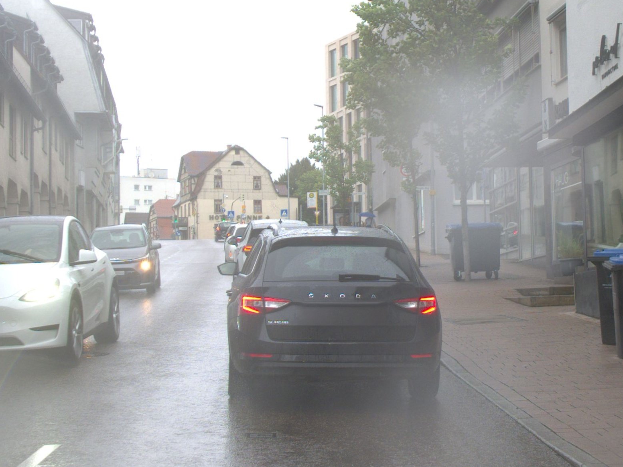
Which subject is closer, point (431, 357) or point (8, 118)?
point (431, 357)

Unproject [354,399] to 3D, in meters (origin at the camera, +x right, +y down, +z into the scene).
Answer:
(0.33, 1.25, 10.43)

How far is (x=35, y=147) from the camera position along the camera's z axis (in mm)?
53207

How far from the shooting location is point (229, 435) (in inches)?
407

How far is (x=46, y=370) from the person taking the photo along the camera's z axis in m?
14.0

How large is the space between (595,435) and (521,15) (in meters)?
25.6

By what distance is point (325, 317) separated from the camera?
10.5 metres

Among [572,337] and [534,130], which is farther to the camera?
[534,130]

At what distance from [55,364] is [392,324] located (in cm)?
511

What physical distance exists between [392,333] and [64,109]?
55607 mm

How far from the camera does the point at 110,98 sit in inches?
2910

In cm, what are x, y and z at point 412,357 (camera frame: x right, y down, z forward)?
(77, 94, 1047)

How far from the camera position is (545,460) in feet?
29.4

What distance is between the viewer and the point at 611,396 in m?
11.9

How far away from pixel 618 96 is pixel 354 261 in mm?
7416

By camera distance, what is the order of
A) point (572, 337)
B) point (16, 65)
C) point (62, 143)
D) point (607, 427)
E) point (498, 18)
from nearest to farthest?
point (607, 427) → point (572, 337) → point (498, 18) → point (16, 65) → point (62, 143)

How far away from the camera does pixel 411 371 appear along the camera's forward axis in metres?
10.5

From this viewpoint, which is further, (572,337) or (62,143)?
(62,143)

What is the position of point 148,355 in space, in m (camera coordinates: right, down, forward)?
(-1.74, 1.29, 14.61)

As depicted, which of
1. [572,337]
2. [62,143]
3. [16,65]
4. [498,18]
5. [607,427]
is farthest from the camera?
[62,143]

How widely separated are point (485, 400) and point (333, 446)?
4.54ft

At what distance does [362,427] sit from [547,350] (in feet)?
17.2

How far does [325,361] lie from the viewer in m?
10.4
